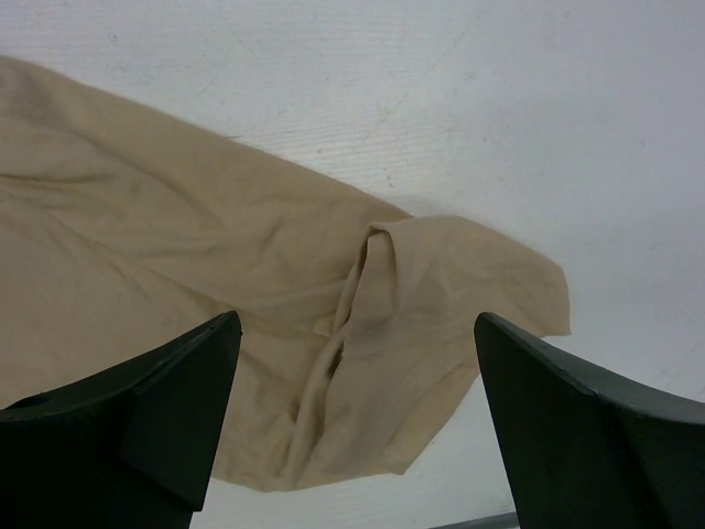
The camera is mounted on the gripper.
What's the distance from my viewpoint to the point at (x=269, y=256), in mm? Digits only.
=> 261
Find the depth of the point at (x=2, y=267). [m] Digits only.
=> 0.243
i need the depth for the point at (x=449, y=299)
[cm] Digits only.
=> 24.0
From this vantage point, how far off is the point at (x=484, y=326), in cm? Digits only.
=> 14.1
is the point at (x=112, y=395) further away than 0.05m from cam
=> yep
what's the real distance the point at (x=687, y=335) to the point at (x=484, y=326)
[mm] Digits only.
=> 256
